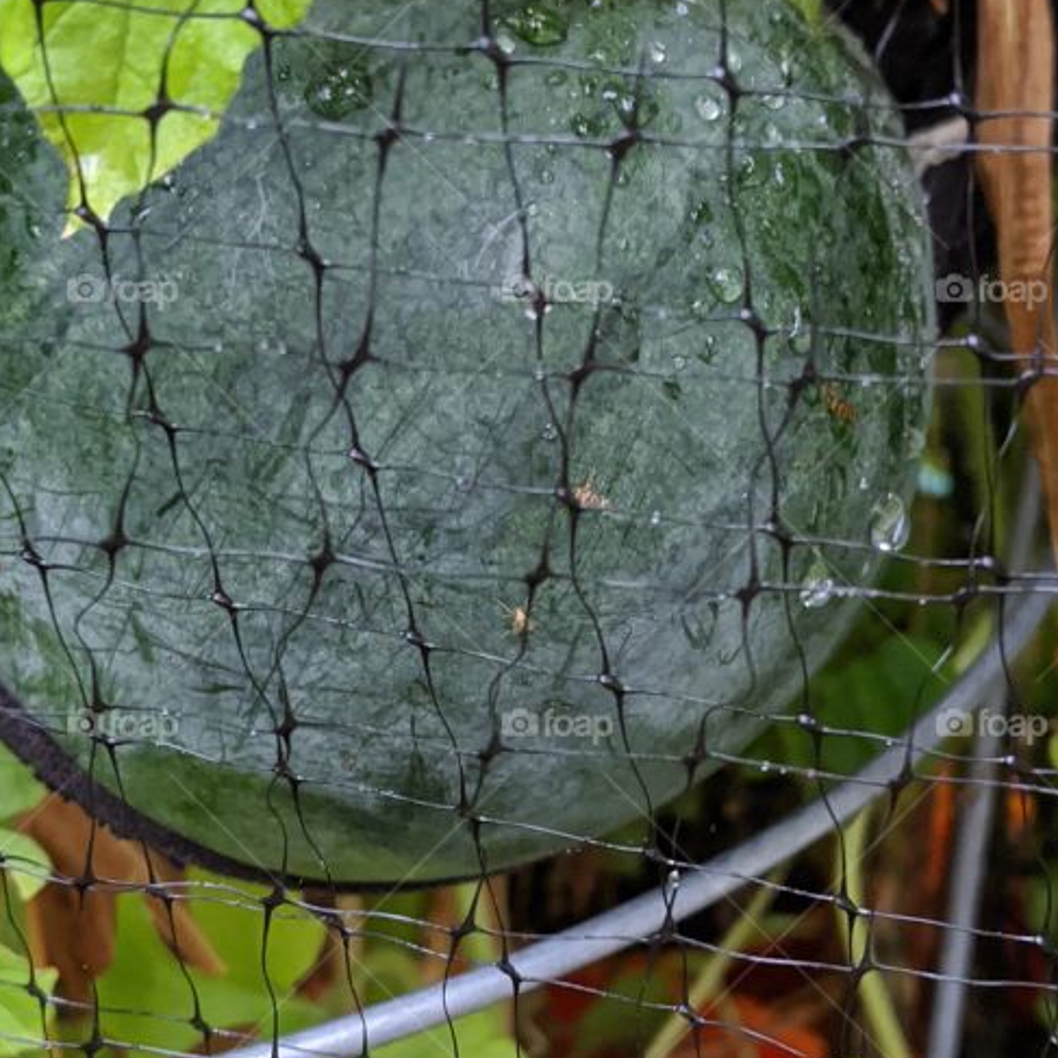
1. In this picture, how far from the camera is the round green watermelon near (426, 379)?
512mm.
